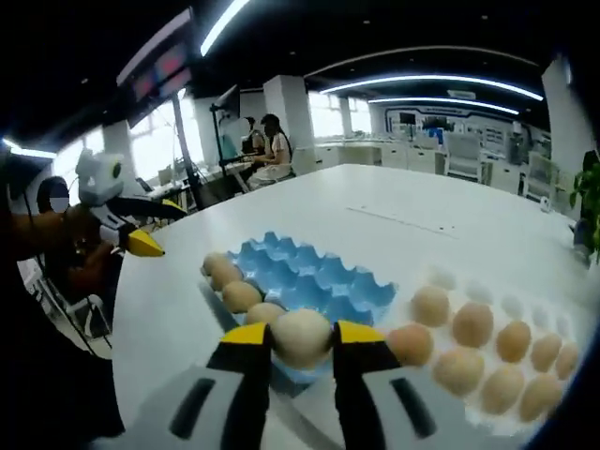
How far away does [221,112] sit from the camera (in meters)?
1.567

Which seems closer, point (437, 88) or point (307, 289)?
point (307, 289)

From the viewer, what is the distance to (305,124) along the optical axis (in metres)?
4.073

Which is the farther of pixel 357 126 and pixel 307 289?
pixel 357 126

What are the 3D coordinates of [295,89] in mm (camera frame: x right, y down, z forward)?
(-153, -3195, 3560)

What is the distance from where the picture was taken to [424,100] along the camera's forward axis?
4.544 meters

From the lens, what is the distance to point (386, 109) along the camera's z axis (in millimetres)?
5533

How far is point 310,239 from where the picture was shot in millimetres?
367

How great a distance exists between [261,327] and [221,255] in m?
0.188

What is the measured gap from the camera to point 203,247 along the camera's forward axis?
39.4 centimetres

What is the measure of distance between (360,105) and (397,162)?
4794mm

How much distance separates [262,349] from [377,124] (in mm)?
7404

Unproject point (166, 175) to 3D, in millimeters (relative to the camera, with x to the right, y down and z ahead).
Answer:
(-2078, -862, 2390)

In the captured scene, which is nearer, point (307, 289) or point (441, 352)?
point (441, 352)

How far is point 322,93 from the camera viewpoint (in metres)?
4.769

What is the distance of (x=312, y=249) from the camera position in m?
0.276

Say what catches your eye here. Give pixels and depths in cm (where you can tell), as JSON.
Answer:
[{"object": "blue tray", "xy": [309, 273], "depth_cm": 21.8}, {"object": "white tray", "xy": [511, 307]}, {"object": "pale egg", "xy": [302, 336], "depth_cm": 9.7}]

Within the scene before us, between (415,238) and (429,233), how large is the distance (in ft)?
0.127
